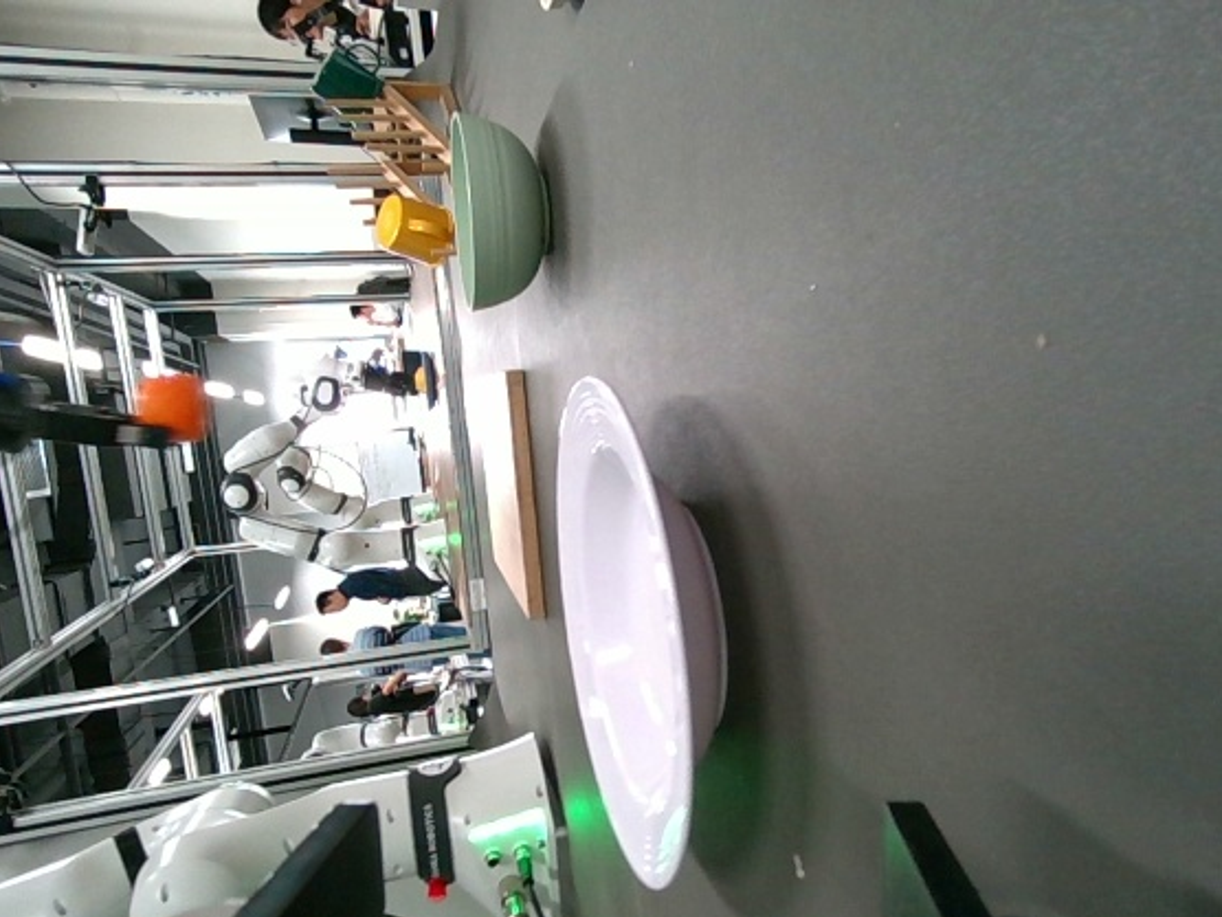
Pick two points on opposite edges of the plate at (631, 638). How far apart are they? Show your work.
Actual size: about 17.4 cm
Edge pixels: (613, 391), (677, 870)
Apparent size = sqrt((677 - 613)^2 + (870 - 391)^2) = 483 px
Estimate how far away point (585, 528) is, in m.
0.431
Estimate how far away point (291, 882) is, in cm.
12.2
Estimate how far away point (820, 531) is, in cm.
24.3
